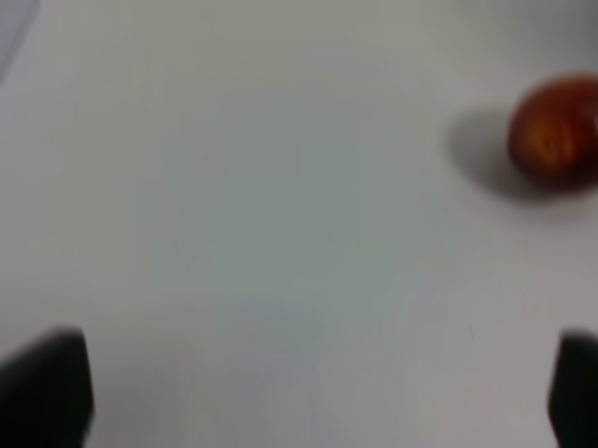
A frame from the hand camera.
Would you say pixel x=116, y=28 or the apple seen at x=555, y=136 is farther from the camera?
pixel x=116, y=28

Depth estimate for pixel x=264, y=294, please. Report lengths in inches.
14.0

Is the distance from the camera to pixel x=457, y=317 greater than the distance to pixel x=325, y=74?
no

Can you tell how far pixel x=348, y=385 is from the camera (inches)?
12.9

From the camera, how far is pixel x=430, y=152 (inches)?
16.4

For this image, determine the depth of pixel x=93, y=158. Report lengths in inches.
16.0

